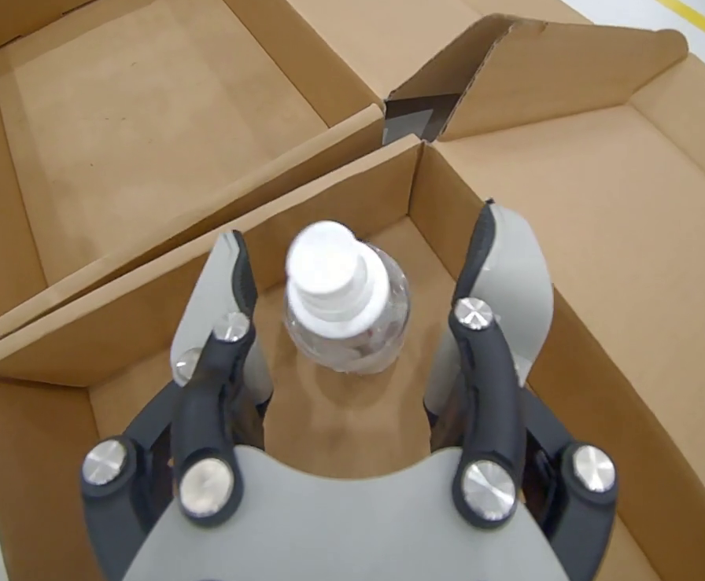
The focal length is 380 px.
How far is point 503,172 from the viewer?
168 millimetres

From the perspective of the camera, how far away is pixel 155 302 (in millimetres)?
173

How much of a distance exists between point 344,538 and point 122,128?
30.4cm

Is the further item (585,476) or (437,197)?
(437,197)

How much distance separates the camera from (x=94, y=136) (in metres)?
0.260

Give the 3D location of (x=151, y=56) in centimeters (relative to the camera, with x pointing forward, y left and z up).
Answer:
(27.9, 16.6, 18.8)

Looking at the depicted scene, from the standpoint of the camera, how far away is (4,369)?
0.157 meters

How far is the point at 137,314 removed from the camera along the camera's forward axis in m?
0.174

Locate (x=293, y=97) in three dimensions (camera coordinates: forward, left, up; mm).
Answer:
(258, 45, 140)

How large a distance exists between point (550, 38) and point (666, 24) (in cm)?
158.4

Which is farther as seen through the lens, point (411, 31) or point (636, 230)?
point (411, 31)

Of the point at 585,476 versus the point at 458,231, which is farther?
the point at 458,231

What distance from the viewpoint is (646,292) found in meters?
0.157

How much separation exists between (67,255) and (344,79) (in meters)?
0.201

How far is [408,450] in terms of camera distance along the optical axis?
0.197 metres

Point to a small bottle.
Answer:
(346, 311)

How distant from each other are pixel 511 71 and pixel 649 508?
0.199 m

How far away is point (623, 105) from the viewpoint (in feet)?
0.808
